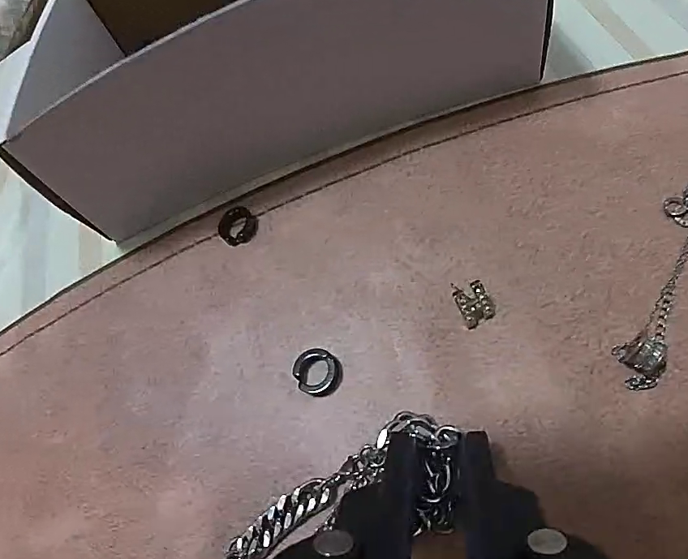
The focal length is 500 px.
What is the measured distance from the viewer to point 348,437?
135 millimetres

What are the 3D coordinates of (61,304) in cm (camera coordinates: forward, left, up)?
(18.5, 12.0, -0.8)

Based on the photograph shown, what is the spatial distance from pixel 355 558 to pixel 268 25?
0.423 ft

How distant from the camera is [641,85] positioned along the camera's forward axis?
16.0 cm

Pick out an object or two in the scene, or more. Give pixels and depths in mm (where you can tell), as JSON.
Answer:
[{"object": "white cardboard box", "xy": [283, 90], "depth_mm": 147}, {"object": "pink mat", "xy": [512, 220], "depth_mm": 149}, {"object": "dark ring", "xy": [312, 366]}, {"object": "thick silver curb chain", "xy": [283, 514]}, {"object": "gold H-shaped earring", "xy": [475, 304], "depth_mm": 141}]

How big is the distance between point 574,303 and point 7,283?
0.241 m

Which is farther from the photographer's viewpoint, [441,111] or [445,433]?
[441,111]

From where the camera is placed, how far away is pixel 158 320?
168mm

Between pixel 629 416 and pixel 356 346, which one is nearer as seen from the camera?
pixel 629 416

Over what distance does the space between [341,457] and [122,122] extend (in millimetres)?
119

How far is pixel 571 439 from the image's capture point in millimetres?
119

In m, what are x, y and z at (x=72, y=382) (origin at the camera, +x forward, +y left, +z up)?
(0.168, 0.106, -0.036)

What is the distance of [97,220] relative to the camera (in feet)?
0.560

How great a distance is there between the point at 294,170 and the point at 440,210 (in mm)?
56

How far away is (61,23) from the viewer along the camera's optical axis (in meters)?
0.170

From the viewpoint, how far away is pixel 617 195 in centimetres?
14.4

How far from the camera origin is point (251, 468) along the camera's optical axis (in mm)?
139
